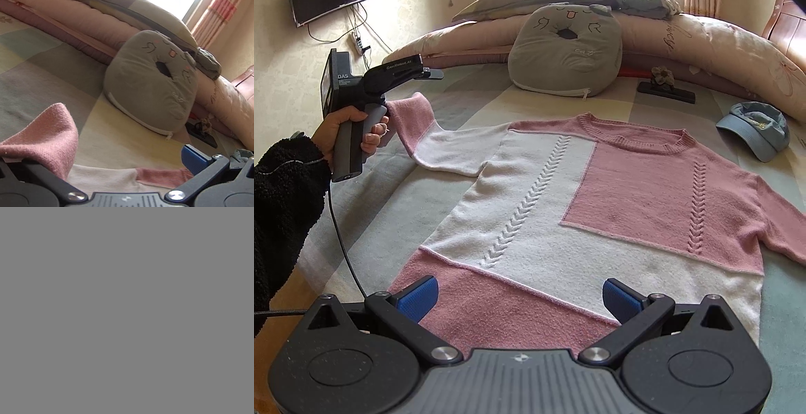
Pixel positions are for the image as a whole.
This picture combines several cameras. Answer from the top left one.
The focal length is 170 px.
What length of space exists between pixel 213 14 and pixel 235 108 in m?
1.80

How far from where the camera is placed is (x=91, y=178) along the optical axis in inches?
9.83

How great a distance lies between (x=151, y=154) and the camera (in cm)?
39.0

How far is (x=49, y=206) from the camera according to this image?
5.1 centimetres

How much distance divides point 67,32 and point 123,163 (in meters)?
0.57

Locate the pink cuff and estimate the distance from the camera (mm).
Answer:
(41, 134), 120 mm

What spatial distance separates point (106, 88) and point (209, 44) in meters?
2.17

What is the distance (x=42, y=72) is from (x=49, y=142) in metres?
0.36

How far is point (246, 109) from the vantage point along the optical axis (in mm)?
799

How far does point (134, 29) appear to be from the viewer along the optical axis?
651 millimetres

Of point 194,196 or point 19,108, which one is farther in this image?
point 19,108

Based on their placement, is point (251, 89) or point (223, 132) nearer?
point (223, 132)

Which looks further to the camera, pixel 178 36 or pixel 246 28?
pixel 246 28

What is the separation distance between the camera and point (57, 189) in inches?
2.53

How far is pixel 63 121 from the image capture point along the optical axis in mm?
146

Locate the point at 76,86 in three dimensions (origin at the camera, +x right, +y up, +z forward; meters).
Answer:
(-0.136, 0.046, 0.450)

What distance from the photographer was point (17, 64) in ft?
1.24

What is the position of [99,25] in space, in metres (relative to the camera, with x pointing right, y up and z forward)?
(-0.107, 0.303, 0.614)
